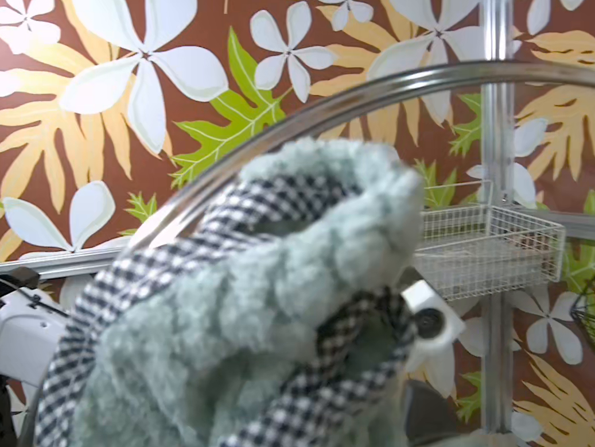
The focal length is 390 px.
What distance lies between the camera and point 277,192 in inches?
2.84

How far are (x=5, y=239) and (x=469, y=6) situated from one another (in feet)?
2.827

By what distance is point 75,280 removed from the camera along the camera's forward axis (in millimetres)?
578

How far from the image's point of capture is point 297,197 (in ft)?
0.239

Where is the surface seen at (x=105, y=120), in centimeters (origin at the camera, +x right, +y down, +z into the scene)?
(-30.2, -15.0, 57.6)

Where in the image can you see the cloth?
(226, 349)

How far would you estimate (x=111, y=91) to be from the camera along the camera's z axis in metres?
0.575

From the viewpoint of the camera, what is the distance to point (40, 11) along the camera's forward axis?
536 mm

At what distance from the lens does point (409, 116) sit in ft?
2.417

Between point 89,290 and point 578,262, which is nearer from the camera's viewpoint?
point 89,290

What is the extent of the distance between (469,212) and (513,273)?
0.164m

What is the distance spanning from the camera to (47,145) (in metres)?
0.553

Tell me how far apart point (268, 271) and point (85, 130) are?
0.619 m

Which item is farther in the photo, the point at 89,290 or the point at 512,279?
the point at 512,279

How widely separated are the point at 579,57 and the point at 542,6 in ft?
0.345

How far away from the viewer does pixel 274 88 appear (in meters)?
0.655

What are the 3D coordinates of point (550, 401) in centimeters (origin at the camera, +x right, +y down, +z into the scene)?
(43.4, 29.3, 74.0)
